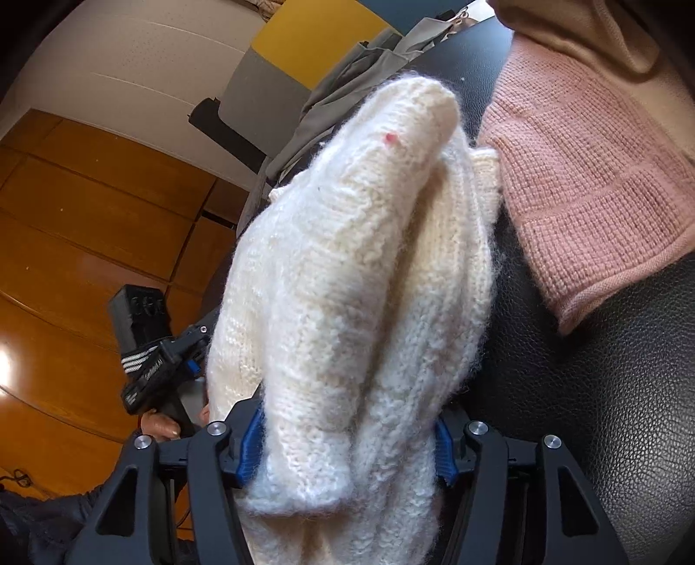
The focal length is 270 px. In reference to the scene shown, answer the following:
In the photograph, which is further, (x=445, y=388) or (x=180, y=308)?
(x=180, y=308)

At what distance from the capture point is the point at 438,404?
0.08 metres

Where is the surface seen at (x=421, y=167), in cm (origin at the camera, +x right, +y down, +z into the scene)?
(2.2, -4.0, 6.9)

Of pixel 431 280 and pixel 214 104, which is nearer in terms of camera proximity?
pixel 431 280

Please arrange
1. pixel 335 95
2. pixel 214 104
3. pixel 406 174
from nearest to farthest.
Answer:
pixel 406 174
pixel 335 95
pixel 214 104

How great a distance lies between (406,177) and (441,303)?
0.124 feet

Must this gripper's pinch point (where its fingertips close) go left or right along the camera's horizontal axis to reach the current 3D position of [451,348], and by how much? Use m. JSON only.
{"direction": "right", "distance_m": 0.033}

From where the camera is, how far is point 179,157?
4.034 ft

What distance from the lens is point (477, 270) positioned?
0.08 m

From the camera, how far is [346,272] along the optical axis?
0.219 ft

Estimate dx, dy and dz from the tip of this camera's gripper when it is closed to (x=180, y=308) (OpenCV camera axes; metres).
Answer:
(-0.763, -0.019, 0.924)

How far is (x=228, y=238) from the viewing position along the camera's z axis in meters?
1.30

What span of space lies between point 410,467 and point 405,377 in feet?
0.12

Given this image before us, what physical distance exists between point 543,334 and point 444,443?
0.07 m

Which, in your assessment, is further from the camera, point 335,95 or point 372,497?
point 335,95

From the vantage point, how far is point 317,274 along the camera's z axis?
2.68 inches

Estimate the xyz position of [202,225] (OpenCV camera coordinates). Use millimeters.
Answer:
(-766, -419, 1227)

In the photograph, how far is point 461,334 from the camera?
8.3cm

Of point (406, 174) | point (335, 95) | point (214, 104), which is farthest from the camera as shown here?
point (214, 104)

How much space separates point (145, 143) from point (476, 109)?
1.83 m

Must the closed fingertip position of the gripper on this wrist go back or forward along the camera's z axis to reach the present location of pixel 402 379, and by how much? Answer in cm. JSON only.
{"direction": "back", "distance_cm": 5.3}

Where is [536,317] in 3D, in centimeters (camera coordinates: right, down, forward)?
(9.0, 0.6, 10.3)

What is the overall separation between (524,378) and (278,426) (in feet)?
0.35

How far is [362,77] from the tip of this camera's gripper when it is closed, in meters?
0.84

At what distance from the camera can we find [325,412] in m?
0.07

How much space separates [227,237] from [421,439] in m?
1.45

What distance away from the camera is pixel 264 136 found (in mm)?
943
